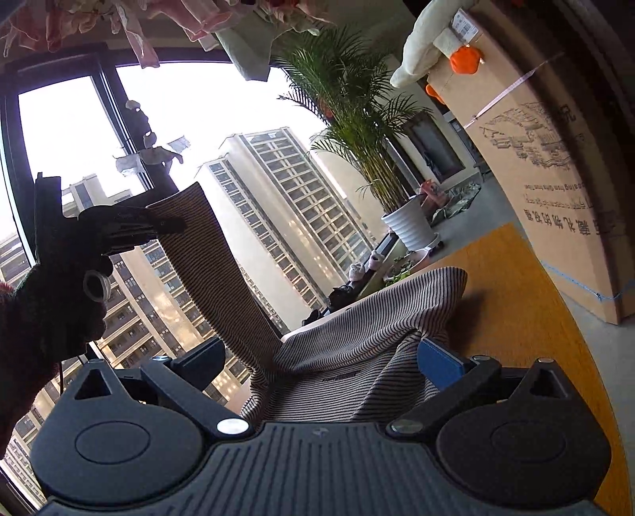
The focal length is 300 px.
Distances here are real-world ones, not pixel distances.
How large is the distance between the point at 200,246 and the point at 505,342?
1.080 feet

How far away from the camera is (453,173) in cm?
360.3

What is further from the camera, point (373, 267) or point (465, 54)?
point (373, 267)

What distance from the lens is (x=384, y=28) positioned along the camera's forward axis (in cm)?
280.1

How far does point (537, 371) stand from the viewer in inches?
2.65

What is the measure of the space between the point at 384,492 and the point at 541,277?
0.945 ft

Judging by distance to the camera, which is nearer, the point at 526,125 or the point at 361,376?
the point at 361,376

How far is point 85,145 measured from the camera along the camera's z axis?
108.9cm

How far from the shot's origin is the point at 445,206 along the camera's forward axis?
3.041 metres

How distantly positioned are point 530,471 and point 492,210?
2.505 meters

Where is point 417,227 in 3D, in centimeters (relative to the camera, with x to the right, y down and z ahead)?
(72.2, -31.5, 210.3)

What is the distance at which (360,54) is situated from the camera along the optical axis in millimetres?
1932

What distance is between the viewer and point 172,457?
0.040 m

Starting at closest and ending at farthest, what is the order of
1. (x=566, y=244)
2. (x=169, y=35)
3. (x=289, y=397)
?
1. (x=289, y=397)
2. (x=566, y=244)
3. (x=169, y=35)

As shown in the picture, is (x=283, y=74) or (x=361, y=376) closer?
(x=361, y=376)

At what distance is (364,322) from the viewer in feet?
1.210

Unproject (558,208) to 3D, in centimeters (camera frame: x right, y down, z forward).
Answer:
(62.6, -15.9, 57.7)

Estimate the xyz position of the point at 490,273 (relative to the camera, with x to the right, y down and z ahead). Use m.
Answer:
(0.205, 0.004, 0.316)

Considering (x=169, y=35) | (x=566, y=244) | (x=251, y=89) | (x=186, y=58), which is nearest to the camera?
(x=566, y=244)

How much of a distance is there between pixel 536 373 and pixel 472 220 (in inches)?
98.34

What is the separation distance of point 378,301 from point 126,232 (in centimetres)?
30.6

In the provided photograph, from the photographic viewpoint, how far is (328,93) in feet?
6.485

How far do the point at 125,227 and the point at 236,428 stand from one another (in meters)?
0.265
